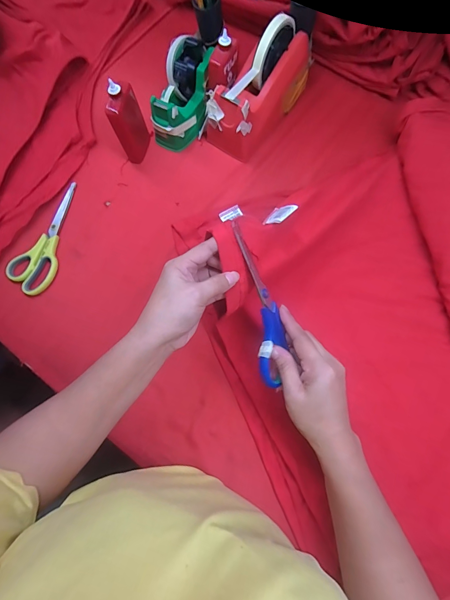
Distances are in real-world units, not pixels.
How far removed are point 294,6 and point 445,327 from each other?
1.625 ft

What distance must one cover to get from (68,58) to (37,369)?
1.642 feet

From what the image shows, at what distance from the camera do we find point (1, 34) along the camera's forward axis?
1.652 feet

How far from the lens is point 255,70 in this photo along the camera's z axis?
42.5cm

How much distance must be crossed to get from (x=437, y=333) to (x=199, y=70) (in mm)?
508

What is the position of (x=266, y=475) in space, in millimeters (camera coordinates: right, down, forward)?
(52, 221, 379)

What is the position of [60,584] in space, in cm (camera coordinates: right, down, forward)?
(-9.0, 15.5, 16.5)

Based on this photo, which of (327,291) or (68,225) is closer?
(327,291)

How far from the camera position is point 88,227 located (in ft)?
1.545

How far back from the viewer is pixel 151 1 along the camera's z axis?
573mm

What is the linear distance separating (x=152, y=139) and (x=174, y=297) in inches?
14.23

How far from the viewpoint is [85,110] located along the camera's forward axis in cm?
51.9

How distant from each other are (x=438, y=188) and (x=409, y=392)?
278 mm

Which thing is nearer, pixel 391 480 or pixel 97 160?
pixel 391 480

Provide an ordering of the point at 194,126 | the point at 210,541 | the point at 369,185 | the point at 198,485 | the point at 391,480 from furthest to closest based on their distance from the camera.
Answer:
the point at 194,126
the point at 369,185
the point at 391,480
the point at 198,485
the point at 210,541

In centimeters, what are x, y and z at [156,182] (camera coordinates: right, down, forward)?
(-11.1, -19.0, 48.9)

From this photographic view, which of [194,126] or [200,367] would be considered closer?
[200,367]

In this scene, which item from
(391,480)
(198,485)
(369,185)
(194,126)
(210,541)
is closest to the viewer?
(210,541)

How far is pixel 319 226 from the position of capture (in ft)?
1.288

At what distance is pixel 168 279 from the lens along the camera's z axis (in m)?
0.292

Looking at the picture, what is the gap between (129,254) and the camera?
45.2 cm

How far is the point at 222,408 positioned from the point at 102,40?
2.208 ft

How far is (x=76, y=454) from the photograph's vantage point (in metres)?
0.299
